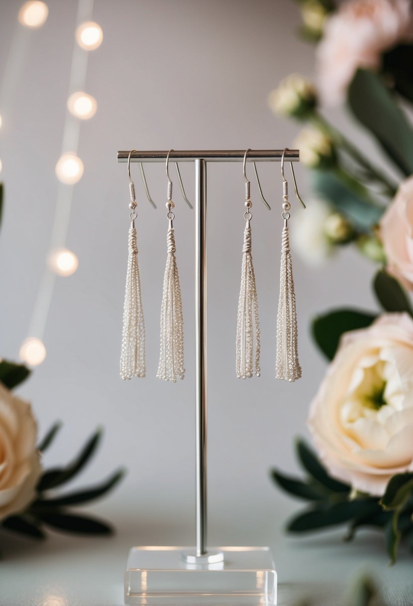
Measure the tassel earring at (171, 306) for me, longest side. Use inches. about 2.9 inches
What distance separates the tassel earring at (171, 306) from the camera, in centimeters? about 30.1 centimeters
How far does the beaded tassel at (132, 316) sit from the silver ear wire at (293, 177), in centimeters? about 7.0 centimeters
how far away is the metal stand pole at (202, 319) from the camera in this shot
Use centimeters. about 30.6 centimeters
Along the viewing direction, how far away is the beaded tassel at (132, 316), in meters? about 0.302 meters
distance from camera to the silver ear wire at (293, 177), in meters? about 0.311 meters
